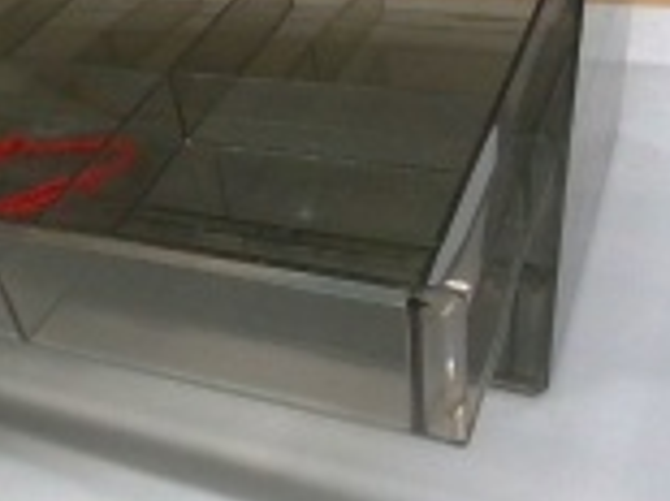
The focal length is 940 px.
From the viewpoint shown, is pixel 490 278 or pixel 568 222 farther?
pixel 568 222

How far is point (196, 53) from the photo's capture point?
0.692 feet

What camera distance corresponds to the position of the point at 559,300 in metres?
0.225

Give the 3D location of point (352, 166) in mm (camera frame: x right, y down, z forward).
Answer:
(3, -19, 213)

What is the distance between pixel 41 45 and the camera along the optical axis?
0.225 metres

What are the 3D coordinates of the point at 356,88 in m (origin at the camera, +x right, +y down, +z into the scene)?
(0.004, -0.034, 0.203)

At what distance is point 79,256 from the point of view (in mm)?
144

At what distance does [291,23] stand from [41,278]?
81 millimetres

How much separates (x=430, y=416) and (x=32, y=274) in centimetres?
6.7

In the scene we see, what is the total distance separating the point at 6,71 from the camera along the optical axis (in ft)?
0.760

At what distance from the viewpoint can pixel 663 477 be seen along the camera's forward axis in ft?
0.704

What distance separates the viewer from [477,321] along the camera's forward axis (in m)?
0.136

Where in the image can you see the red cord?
[2, 166]

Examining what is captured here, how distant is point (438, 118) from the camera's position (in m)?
0.200

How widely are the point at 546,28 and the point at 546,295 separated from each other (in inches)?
2.53

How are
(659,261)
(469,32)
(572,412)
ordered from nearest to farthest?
(469,32), (572,412), (659,261)

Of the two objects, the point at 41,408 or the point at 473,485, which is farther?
the point at 41,408

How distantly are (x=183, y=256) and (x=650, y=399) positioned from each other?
0.142 metres
